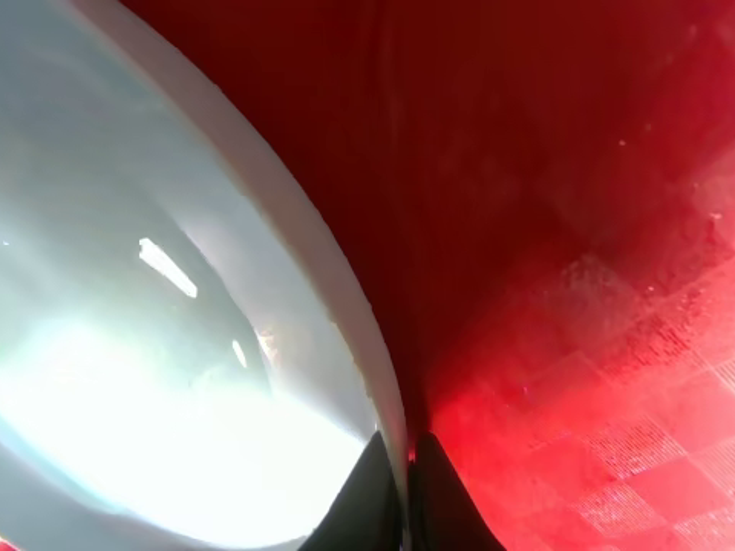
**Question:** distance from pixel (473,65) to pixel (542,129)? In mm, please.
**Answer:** approximately 12mm

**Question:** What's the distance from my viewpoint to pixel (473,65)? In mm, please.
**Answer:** approximately 62mm

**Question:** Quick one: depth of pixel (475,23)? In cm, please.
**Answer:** approximately 6.0cm

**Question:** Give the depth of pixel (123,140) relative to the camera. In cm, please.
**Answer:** approximately 9.0cm

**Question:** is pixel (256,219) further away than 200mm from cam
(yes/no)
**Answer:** no

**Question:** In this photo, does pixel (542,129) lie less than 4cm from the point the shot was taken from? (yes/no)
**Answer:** no

